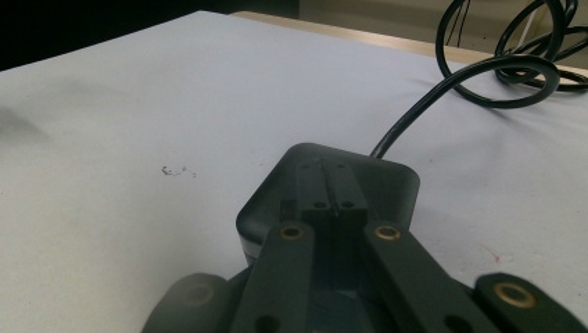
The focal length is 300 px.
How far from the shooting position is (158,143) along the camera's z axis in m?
0.252

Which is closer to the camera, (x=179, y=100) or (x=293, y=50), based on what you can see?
(x=179, y=100)

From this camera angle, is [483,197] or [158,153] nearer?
[483,197]

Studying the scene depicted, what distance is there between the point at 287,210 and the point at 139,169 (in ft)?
0.590

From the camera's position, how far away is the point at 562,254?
15.4 centimetres

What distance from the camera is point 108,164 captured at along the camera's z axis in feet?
0.769

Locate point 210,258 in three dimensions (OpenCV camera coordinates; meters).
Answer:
(-0.046, 0.051, 0.166)

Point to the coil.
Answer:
(517, 68)

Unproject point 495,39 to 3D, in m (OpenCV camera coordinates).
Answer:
(0.804, -0.503, 1.189)

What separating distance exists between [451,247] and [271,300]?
0.143 metres

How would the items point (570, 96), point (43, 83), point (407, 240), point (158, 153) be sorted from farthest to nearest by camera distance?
point (43, 83), point (570, 96), point (158, 153), point (407, 240)

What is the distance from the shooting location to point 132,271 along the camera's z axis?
0.534ft

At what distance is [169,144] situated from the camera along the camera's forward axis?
24.9 cm

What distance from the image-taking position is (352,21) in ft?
4.905

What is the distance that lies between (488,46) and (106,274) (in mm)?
1487

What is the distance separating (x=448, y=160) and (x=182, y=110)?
23.7 cm

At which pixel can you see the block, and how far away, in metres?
(395, 183), 0.120 metres

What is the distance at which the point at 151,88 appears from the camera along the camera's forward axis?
333mm

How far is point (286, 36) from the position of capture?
425 millimetres
